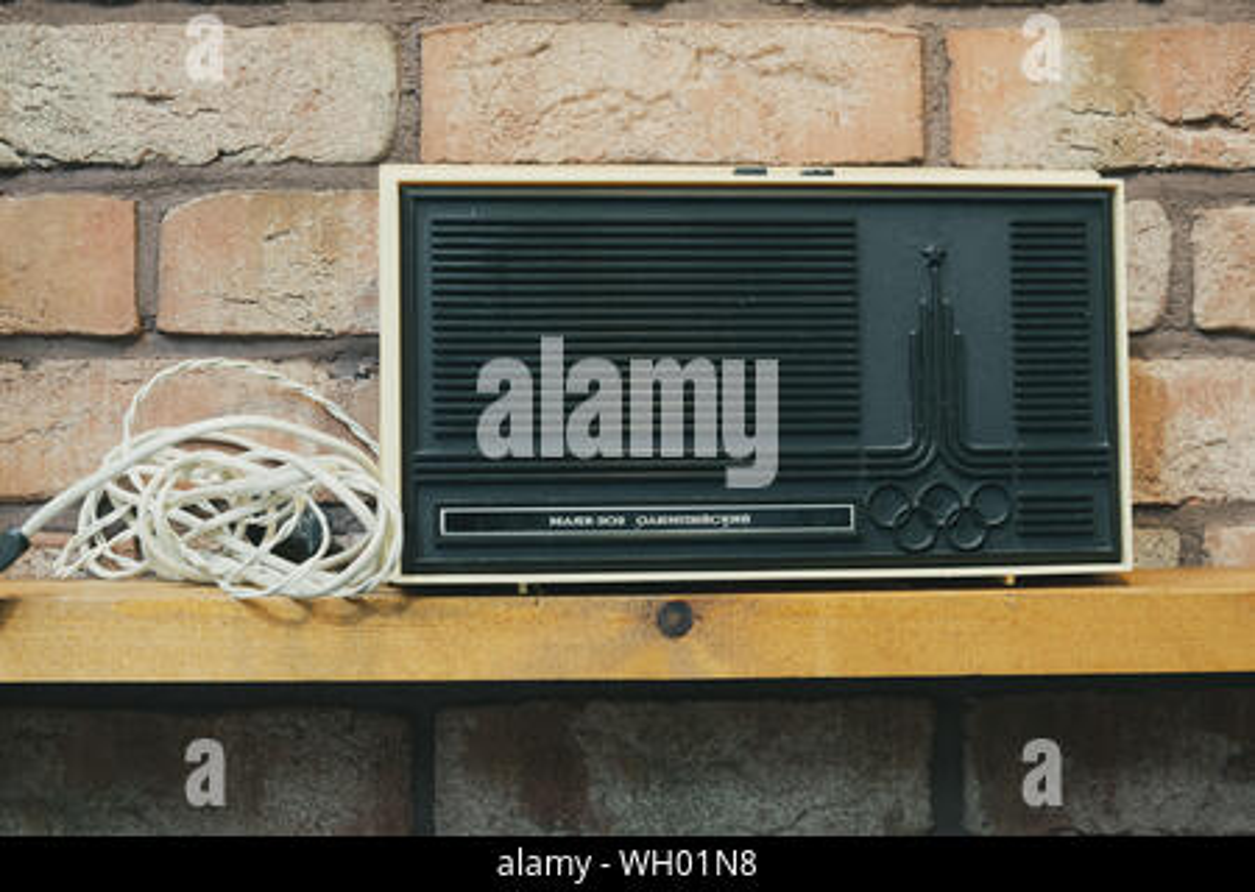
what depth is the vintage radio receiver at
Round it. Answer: 79cm
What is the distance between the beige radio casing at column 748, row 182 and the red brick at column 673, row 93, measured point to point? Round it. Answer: 15cm
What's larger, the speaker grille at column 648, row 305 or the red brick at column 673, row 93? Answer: The red brick
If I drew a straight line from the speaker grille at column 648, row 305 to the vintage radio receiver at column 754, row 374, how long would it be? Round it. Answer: 5cm
